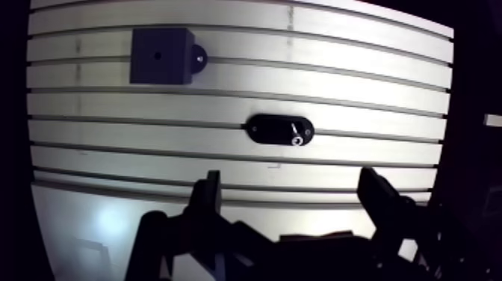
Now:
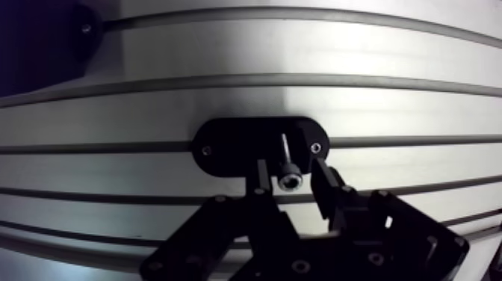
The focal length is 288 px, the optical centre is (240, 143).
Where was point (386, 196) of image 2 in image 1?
on the gripper
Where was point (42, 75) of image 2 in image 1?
[185, 78]
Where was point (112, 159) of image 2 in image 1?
[199, 131]
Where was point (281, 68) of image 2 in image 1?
[293, 92]
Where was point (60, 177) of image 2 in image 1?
[159, 140]
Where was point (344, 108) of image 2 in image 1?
[322, 114]
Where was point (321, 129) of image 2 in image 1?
[310, 123]
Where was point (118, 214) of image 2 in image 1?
[193, 165]
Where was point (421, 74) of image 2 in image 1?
[365, 99]
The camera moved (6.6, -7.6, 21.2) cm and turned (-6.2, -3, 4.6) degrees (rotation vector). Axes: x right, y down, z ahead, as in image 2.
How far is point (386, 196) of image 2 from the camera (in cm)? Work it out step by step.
Match in image 1: it moves with the camera, so can't triangulate
Depth by eye ≈ 12.7 cm
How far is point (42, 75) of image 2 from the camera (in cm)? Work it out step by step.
Match in image 1: (185, 78)
Lens distortion: too large to triangulate
Depth by eye ≈ 14.9 cm
